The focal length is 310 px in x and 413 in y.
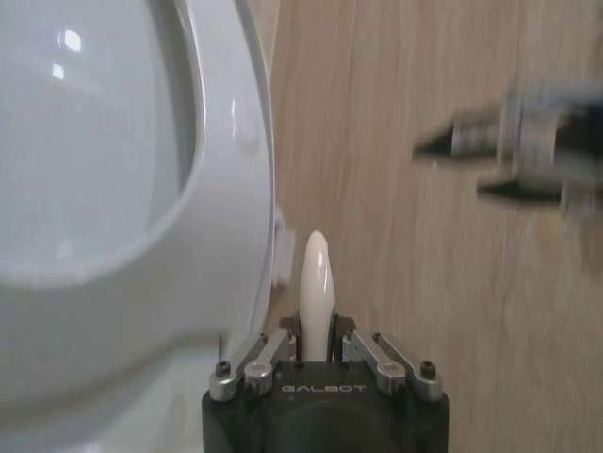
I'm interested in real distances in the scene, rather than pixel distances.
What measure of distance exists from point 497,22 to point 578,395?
0.46 meters

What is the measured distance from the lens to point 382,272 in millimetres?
582

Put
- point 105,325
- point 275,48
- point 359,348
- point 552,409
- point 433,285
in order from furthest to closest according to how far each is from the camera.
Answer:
point 275,48 → point 433,285 → point 552,409 → point 105,325 → point 359,348

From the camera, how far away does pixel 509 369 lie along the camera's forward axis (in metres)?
0.45

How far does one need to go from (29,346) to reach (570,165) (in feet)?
1.07

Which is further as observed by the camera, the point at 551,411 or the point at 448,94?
the point at 448,94

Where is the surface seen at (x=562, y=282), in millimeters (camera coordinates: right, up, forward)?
(367, -56, 430)

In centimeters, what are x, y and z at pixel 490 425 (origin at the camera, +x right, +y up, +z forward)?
(27.6, -21.5, 44.8)

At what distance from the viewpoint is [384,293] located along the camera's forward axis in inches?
22.57

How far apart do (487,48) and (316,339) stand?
1.883ft

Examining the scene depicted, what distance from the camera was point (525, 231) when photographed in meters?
0.47

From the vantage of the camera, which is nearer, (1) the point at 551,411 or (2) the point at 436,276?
(1) the point at 551,411

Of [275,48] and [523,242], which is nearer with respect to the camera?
[523,242]

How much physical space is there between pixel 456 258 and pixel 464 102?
21.2 cm

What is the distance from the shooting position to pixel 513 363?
44.5cm

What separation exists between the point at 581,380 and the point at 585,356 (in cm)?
2.5

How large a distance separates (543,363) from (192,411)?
462mm

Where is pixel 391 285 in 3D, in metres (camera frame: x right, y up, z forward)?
(0.164, -0.077, 0.568)

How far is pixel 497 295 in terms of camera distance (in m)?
0.47

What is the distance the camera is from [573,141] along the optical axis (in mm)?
162

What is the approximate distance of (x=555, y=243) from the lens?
17.40 inches

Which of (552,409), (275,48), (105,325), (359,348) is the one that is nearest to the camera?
(359,348)

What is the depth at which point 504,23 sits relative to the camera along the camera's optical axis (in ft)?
1.75
